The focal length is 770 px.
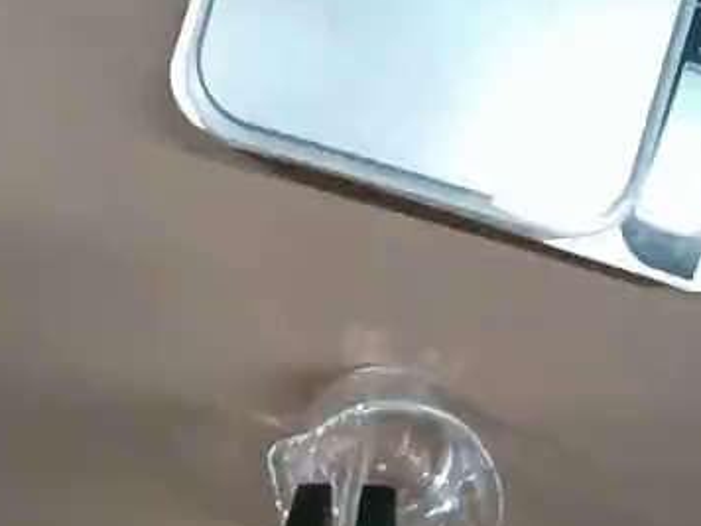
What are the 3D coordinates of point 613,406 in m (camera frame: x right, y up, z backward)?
(0.096, -0.053, -0.273)

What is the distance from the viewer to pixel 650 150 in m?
0.237

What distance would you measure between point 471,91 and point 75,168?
0.137 meters

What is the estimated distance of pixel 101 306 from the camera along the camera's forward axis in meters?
0.269

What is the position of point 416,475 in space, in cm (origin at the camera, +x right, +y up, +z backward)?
(2.3, -7.5, -26.5)

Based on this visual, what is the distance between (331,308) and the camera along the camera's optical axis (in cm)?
27.0

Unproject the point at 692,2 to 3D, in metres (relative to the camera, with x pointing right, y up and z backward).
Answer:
(0.106, 0.081, -0.232)

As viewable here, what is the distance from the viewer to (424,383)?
27.1 cm

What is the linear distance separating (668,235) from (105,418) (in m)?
0.204

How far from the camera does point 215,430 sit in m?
0.271

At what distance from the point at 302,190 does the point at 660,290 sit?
5.28 inches

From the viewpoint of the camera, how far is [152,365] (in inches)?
10.64

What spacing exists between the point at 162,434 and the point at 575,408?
0.486 feet

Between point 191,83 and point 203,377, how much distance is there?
0.332 feet

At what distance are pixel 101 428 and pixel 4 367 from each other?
3.9cm

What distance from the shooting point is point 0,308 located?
10.58 inches

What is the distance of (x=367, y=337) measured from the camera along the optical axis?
0.271 meters

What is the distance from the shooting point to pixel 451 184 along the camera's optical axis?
235mm
